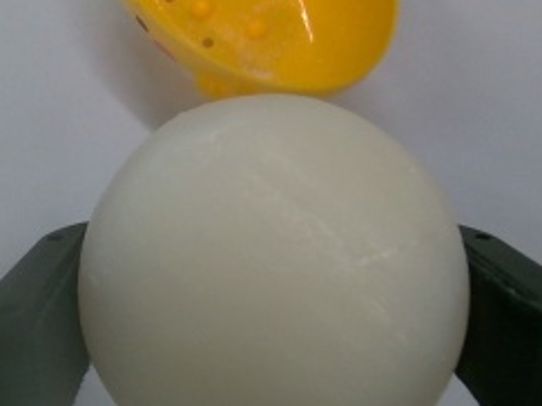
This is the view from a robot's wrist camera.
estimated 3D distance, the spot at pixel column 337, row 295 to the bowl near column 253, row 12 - 100 mm
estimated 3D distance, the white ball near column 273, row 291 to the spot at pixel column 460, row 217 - 132 mm
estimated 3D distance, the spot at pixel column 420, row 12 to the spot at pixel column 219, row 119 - 158 mm
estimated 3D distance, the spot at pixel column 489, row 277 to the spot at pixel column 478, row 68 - 139 mm
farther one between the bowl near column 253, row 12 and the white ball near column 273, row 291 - The bowl
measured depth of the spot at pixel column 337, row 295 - 65 mm
